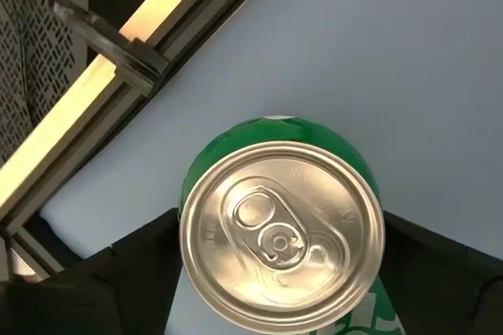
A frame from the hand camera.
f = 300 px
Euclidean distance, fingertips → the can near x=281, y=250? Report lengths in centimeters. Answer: Looks like 2.5 cm.
